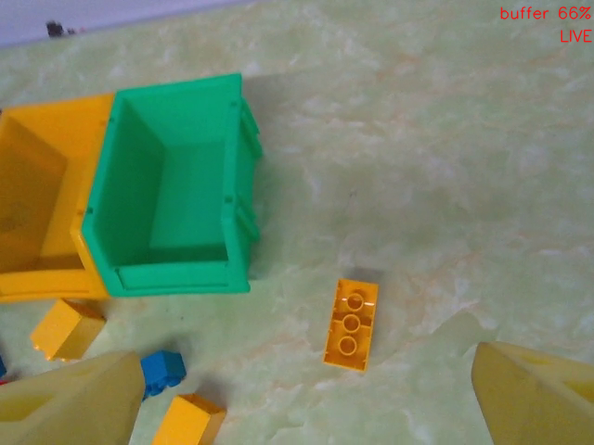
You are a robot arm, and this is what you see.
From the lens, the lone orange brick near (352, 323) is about 27.3 cm away.
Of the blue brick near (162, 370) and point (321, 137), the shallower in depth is the blue brick near (162, 370).
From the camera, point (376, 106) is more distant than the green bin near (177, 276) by 8.1 cm.
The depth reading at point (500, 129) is 33.3 cm.
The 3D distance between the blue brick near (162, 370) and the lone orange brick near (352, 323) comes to 14.6 cm.
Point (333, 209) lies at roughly 33.1 cm from the camera.
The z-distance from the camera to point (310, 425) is 26.5 cm.
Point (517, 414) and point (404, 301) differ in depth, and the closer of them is point (517, 414).
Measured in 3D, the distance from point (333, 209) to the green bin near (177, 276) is 14.6 cm.
